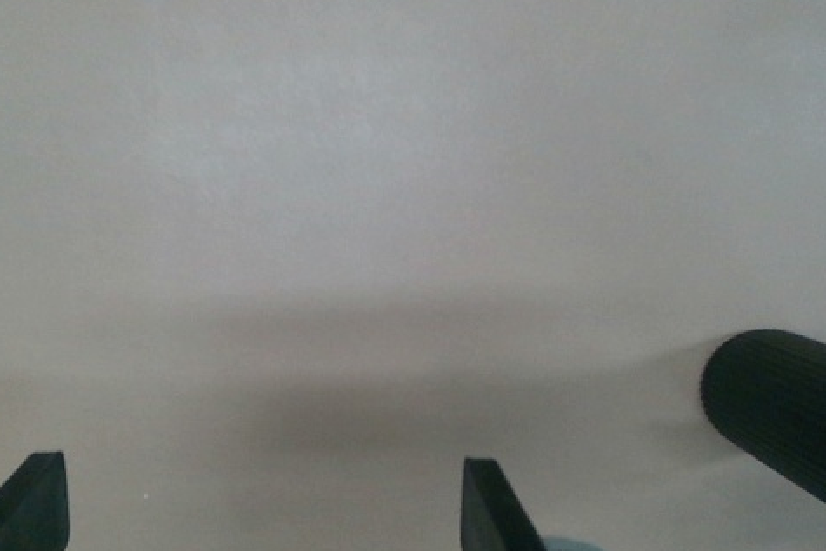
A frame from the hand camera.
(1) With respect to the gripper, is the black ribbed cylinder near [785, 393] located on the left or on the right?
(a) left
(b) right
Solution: b
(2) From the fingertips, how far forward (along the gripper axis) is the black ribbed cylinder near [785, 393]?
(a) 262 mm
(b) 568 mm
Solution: a
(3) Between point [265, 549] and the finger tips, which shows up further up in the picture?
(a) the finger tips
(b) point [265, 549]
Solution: a
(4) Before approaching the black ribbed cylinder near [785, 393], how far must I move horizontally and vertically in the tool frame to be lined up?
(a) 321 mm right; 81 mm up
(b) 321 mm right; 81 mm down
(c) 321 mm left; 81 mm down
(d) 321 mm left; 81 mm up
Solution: b
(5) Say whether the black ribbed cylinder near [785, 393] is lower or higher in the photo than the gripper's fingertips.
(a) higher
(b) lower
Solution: a
